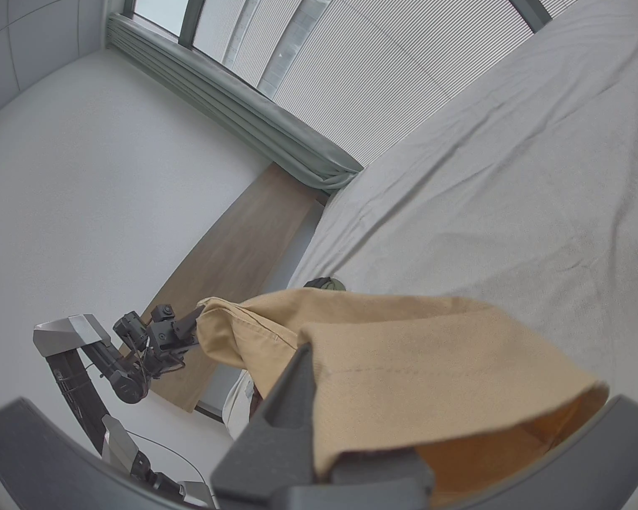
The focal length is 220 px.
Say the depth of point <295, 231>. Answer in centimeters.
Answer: Looks like 131.4 cm.
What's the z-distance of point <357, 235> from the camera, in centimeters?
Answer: Point <357, 235> sits about 75.7 cm away.
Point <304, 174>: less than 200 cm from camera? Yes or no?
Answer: yes
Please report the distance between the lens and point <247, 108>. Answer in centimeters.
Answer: Somewhere near 112.2 cm.
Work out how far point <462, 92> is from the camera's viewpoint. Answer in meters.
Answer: About 0.674 m.
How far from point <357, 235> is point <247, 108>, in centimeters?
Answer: It comes to 108.1 cm.
